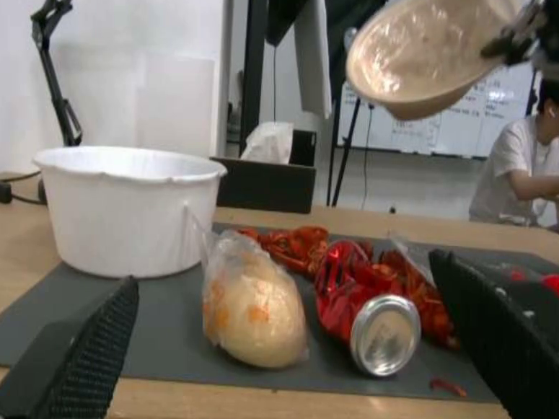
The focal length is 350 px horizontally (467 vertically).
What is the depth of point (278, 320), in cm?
25.5
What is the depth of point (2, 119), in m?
0.768
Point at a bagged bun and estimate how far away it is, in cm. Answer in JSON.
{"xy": [251, 298], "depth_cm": 25.7}
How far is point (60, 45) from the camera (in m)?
0.759
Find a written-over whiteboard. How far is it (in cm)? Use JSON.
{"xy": [465, 130], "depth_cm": 257.3}
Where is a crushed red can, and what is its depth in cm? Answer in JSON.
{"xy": [364, 309], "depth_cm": 25.4}
